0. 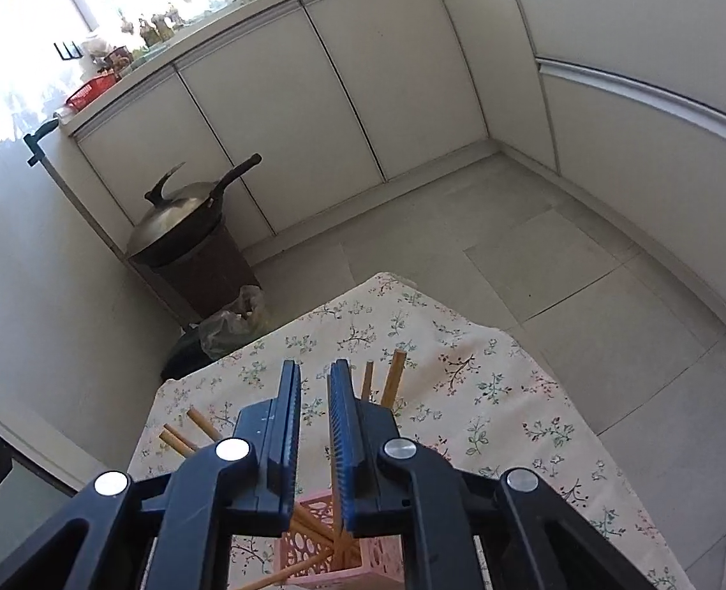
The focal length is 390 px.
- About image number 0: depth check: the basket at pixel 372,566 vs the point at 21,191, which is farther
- The point at 21,191.
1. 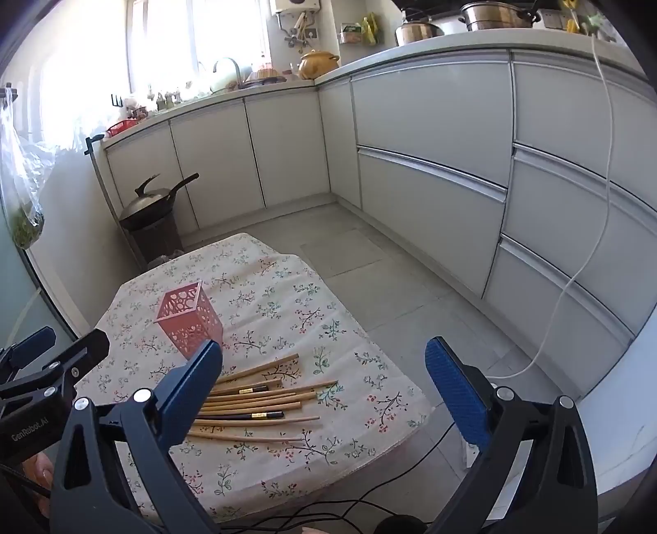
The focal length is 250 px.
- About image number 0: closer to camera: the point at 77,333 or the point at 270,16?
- The point at 77,333.
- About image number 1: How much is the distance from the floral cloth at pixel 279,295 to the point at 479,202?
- 52.6 cm.
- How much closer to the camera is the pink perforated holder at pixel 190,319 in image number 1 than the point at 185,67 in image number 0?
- 56.9 cm.
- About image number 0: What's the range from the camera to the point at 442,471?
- 7.4 cm.
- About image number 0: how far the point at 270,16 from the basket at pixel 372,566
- 118.2 cm.
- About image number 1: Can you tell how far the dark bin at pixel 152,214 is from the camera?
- 90.1 cm.
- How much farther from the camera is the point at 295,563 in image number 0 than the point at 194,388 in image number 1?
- 18.0 cm.
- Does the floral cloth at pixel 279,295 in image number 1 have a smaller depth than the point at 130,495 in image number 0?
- No.
